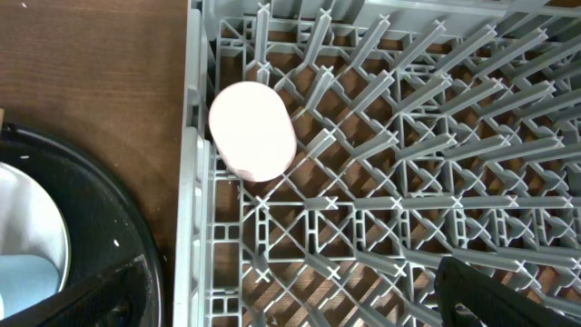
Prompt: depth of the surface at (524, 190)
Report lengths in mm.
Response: 333 mm

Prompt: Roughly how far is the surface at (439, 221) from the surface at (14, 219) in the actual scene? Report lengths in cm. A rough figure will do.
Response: 42 cm

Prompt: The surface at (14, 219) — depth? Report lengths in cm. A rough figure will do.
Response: 27 cm

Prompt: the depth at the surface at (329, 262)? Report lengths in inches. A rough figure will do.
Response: 10 in

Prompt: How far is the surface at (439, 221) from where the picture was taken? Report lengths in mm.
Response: 311 mm

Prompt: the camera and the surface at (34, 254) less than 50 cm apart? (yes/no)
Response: yes

